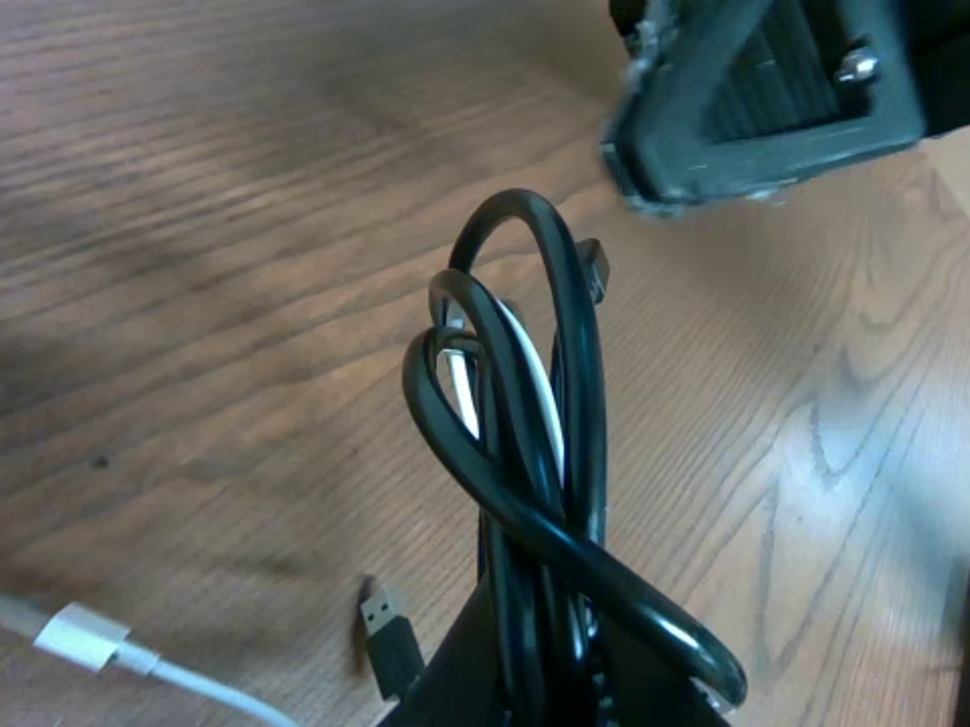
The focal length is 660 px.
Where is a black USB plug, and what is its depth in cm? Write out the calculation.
Position in the image: (393, 639)
Endpoints: (369, 651), (415, 636)
Span in the image = sqrt((415 - 369)**2 + (651 - 636)**2) = 48 px
Physical span ~ 1.5 cm
Depth = focal length * physical span / span in the image = 660 * 1.5 / 48 = 20.6 cm
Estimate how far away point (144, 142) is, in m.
0.24
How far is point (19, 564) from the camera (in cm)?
17.5
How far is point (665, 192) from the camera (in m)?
0.12
